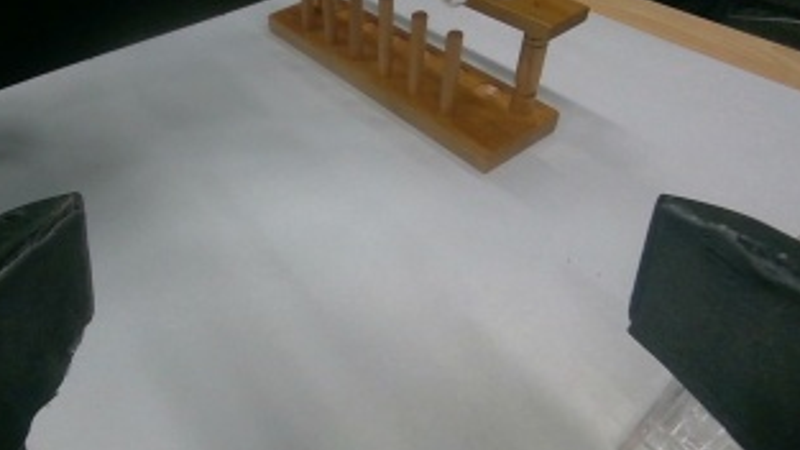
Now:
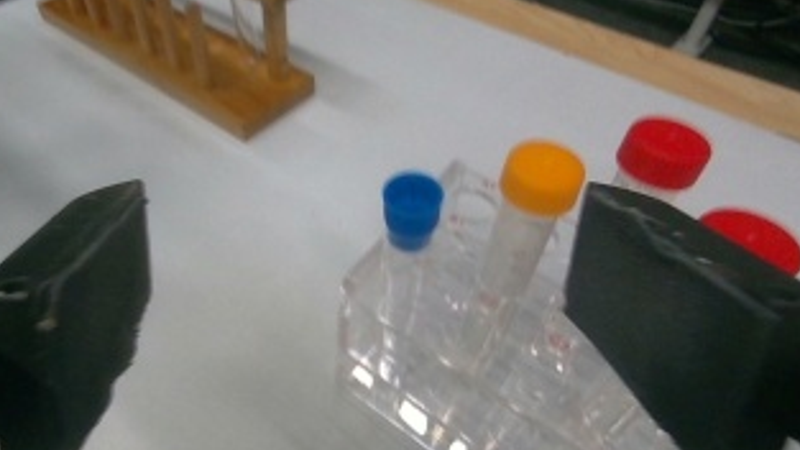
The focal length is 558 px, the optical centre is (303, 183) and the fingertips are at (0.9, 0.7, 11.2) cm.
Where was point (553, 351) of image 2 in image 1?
out of view
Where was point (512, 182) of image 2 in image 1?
out of view
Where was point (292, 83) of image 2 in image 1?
[535, 117]
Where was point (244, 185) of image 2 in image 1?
[486, 220]
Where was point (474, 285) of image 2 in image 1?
out of view
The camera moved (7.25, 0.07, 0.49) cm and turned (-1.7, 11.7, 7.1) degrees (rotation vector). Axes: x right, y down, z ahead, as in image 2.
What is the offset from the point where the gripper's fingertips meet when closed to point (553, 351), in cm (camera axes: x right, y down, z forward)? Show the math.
Match in image 1: out of view, so can't triangulate
Depth ≈ 16.9 cm
Right of the camera = (x - centre x) · depth / focal length = (553 - 303) · 16.9 / 558 = 7.6 cm
Down from the camera = (y - centre y) · depth / focal length = (351 - 183) · 16.9 / 558 = 5.1 cm
Offset = (right, down, depth) - fingertips = (7.6, 5.1, 16.9) - (0.9, 0.7, 11.2) = (6.7, 4.4, 5.7) cm
Would closing now pinch that exact spot? no
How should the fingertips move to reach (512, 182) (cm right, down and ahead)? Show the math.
Match in image 1: out of view, so can't triangulate
Depth ≈ 15.3 cm
Right of the camera = (x - centre x) · depth / focal length = (512 - 303) · 15.3 / 558 = 5.7 cm
Down from the camera = (y - centre y) · depth / focal length = (182 - 183) · 15.3 / 558 = 0.0 cm
Offset = (right, down, depth) - fingertips = (5.7, 0.0, 15.3) - (0.9, 0.7, 11.2) = (4.8, -0.7, 4.1) cm
Would closing now pinch that exact spot? no
